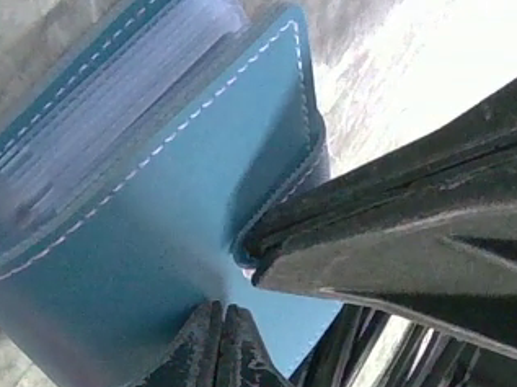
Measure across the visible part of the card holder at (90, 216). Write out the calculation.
True size ~ 7.1 cm
Opposite edges: (33, 358), (312, 79)
Apparent size = sqrt((312 - 33)**2 + (358 - 79)**2) = 395 px
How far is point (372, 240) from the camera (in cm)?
13.1
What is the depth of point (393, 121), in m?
0.245
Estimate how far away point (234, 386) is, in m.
0.097
